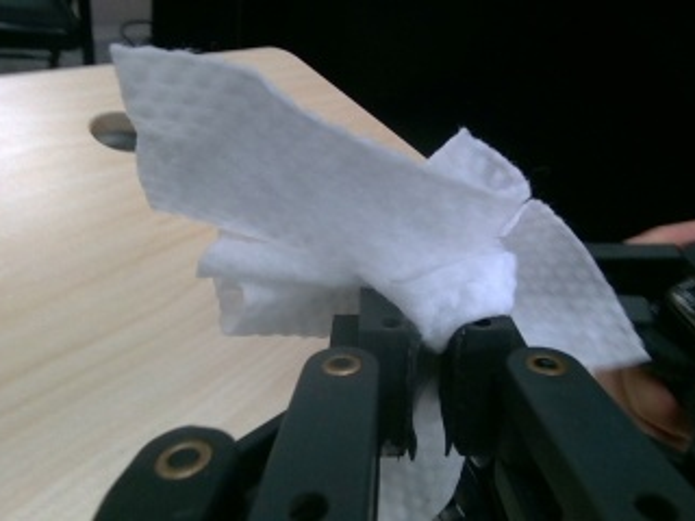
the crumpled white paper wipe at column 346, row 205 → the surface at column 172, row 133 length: 1.4 inches
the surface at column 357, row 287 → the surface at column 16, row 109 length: 13.8 inches
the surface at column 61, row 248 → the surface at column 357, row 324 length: 10.0 inches
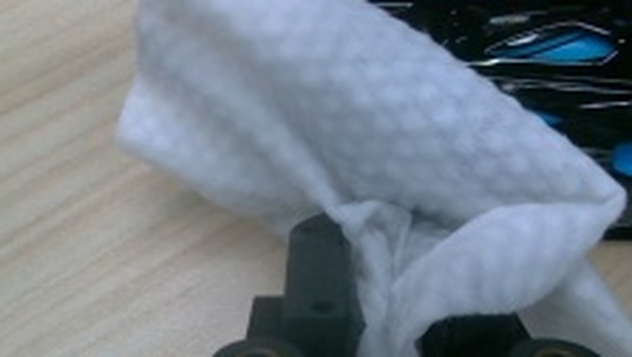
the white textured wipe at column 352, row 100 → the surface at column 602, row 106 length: 2.1 inches
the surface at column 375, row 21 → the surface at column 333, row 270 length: 1.2 inches
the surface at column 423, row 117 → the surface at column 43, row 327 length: 3.0 inches
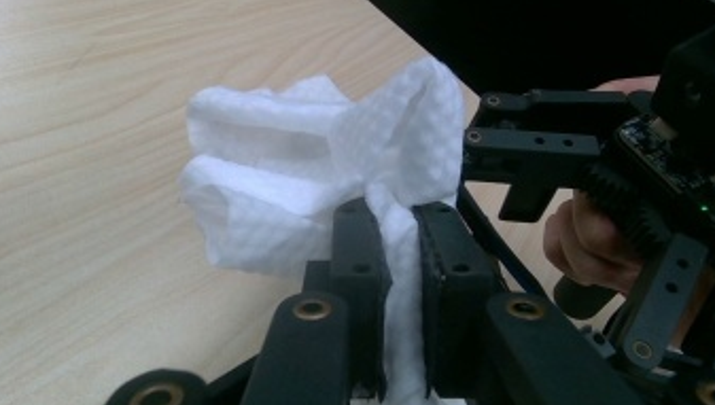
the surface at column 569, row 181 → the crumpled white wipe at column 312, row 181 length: 3.9 inches
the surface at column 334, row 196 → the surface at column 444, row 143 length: 1.4 inches
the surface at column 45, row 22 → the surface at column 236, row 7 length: 5.5 inches
